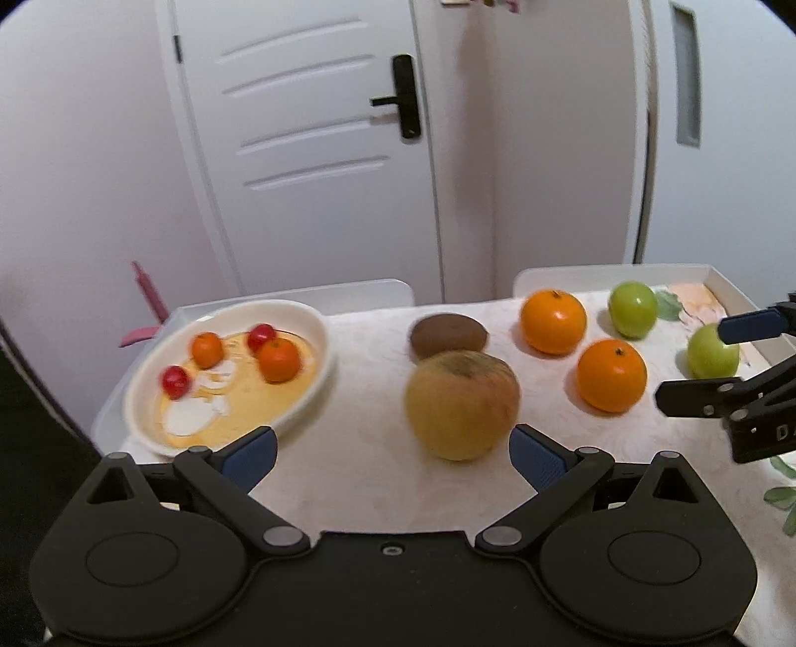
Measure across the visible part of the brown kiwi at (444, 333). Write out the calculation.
True size ~ 6.5 cm
Edge pixels: (408, 339), (485, 328)
Apparent size = sqrt((485 - 408)**2 + (339 - 328)**2) = 78 px
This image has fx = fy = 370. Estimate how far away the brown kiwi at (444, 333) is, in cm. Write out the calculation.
Depth = focal length * true size / apparent size = 370 * 6.5 / 78 = 30.8 cm
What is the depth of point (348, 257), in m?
1.258
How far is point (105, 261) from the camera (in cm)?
68.9
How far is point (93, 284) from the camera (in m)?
0.651
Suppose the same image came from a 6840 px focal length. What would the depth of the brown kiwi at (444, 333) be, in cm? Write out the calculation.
Depth = focal length * true size / apparent size = 6840 * 6.5 / 78 = 570.0 cm
